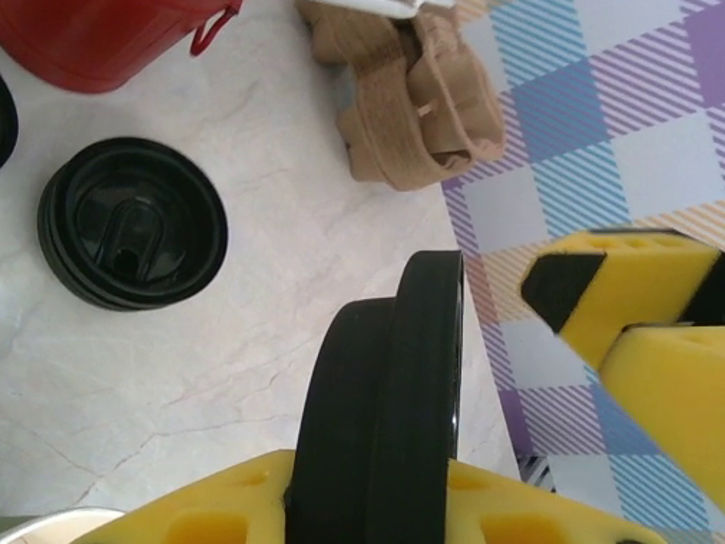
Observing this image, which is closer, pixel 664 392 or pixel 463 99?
pixel 664 392

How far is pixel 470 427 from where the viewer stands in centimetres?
57.8

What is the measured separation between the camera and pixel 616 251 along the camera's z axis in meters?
0.172

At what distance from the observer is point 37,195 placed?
28.9cm

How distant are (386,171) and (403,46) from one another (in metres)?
0.097

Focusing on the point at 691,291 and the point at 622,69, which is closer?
the point at 691,291

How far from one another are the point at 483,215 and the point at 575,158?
0.125 m

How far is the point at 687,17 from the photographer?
52.4cm

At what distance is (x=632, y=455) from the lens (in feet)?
2.108

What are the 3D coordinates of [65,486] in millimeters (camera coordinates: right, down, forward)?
(-147, 106, 274)

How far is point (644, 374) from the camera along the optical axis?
121 millimetres

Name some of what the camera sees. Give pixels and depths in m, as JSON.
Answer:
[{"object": "black lid", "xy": [386, 398], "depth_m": 0.067}]

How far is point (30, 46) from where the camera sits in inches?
11.14

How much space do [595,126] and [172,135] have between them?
437mm

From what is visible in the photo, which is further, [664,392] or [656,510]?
[656,510]

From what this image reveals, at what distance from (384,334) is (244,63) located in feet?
1.273

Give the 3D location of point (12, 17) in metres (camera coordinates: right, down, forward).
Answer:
(-0.174, -0.126, 0.274)

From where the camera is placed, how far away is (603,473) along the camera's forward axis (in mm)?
666
